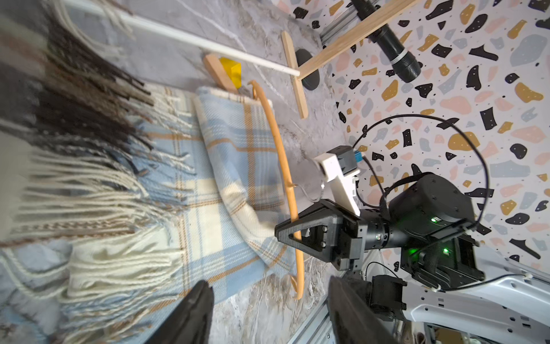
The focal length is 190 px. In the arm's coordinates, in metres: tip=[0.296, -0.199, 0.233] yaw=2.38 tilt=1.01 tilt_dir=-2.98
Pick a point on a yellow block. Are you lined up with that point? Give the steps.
Yellow block: pixel (232, 66)
Where the gripper would land if lowered straight down: (159, 258)
Offset right in the image ≈ 0.074 m
Offset up in the image ≈ 0.306 m
Image right, in the arm's axes = (cos(yaw), sin(yaw)) = (cos(2.38), sin(2.38)) = (-0.724, 0.690)
Image up, in the arm's axes = (-sin(yaw), cos(yaw)) = (-0.690, -0.724)
Move = offset right * image right + offset up * image up = 0.074 * (-0.724, 0.690) + 0.306 * (-0.690, -0.724) = (-0.265, -0.170) m
Target = tip + move = (0.296, -0.199) + (-0.265, -0.170) = (0.031, -0.369) m
Distance to move = sqrt((-0.265)^2 + (-0.170)^2) = 0.315 m
Lined up (within 0.02 m)? 0.315 >= 0.02, so no
